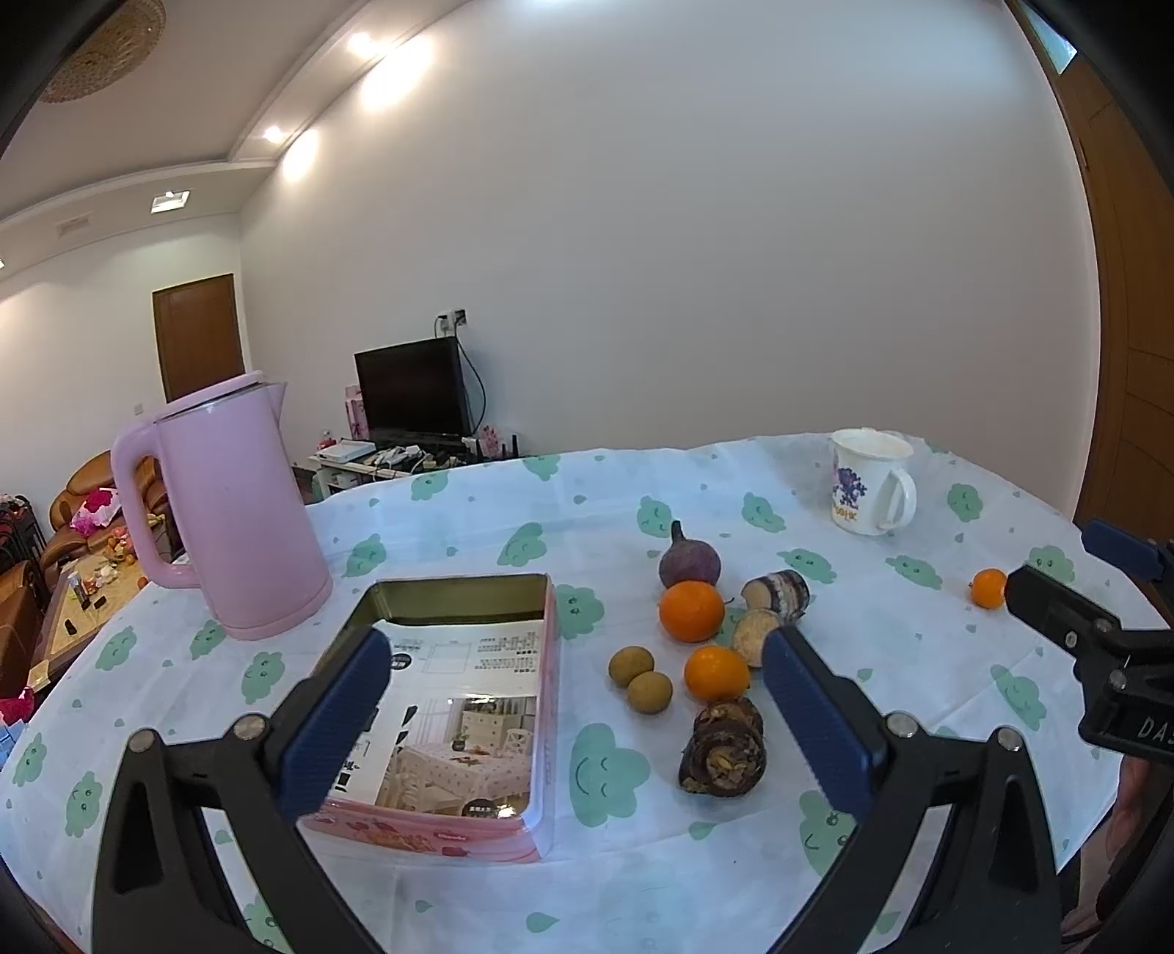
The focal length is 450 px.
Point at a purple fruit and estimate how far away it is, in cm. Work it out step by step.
Location: (690, 558)
Endpoints: (665, 552), (719, 569)
Size in pixels = √((719 - 665)² + (569 - 552)²) = 57 px
Physical size ≈ 4.5 cm
Distance from the camera = focal length × physical size / size in pixels = 450 × 4.5 / 57 = 35.5 cm
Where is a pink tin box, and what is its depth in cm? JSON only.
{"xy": [450, 770], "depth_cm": 21.6}
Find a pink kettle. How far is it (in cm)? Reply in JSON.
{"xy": [258, 564], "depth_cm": 31.9}
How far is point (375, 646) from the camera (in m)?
0.096
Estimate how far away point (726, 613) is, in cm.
33.1
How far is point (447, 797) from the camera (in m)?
0.198
